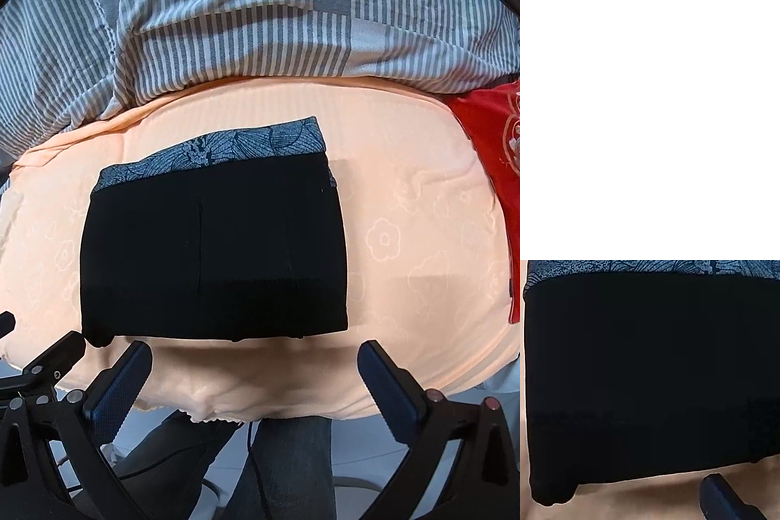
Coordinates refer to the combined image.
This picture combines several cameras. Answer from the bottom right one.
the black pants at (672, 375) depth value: 20cm
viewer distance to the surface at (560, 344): 18cm
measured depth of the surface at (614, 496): 22cm
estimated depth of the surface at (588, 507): 22cm
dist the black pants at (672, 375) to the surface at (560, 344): 8cm
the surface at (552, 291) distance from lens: 19cm
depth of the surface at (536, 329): 19cm
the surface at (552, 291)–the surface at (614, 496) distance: 17cm
